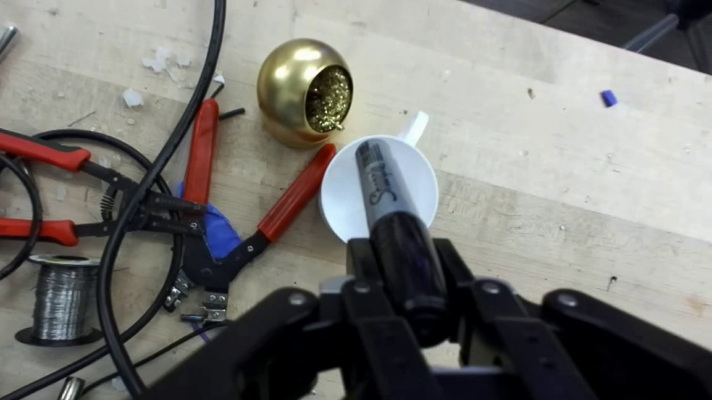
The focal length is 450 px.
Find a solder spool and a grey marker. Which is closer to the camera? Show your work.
Solder spool: at (60, 329), depth ≈ 30.6 cm
Grey marker: at (386, 196), depth ≈ 18.0 cm
Compare the depths: 18.0 < 30.6
Closer to the camera: grey marker
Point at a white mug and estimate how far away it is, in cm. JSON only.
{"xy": [343, 210], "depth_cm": 28.1}
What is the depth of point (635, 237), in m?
0.377
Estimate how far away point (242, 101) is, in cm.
35.1
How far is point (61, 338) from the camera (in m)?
0.306
